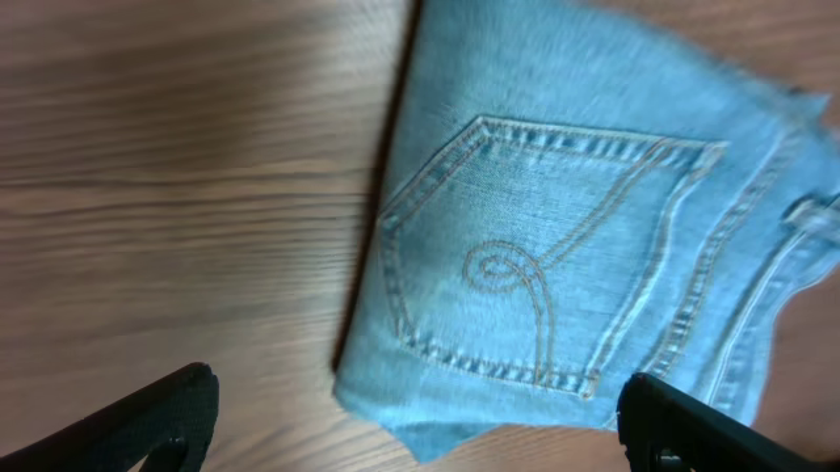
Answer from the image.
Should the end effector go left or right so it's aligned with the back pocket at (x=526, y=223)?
right
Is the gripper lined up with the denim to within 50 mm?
no
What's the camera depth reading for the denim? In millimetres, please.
195 mm
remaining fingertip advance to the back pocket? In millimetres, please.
98 mm
